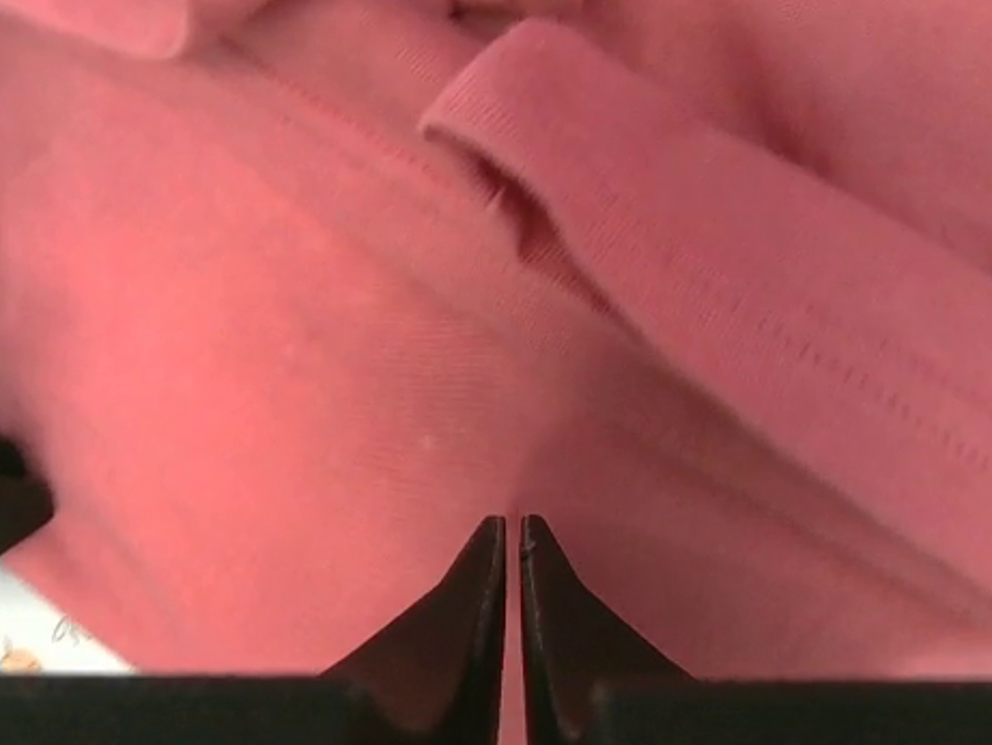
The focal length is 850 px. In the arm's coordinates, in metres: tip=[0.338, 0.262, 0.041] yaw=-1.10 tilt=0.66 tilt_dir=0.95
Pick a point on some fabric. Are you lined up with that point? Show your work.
Fabric: at (737, 240)
Spot straight below the gripper: (530, 514)
Error right in the picture ≈ 0.037 m
Error up in the picture ≈ 0.054 m
Picture right, in the arm's axes = (cos(yaw), sin(yaw)) = (cos(-1.10), sin(-1.10)) = (0.454, -0.891)
Picture up, in the arm's axes = (-sin(yaw), cos(yaw)) = (0.891, 0.454)
Move = error right · picture right + error up · picture up = 0.037 · (0.454, -0.891) + 0.054 · (0.891, 0.454) = (0.065, -0.008) m
Target = tip + move = (0.338, 0.262) + (0.065, -0.008) = (0.403, 0.254) m
Length of the move = √(0.065² + (-0.008)²) = 0.065 m
Lined up (within 0.02 m)? 0.065 ≥ 0.02, so no
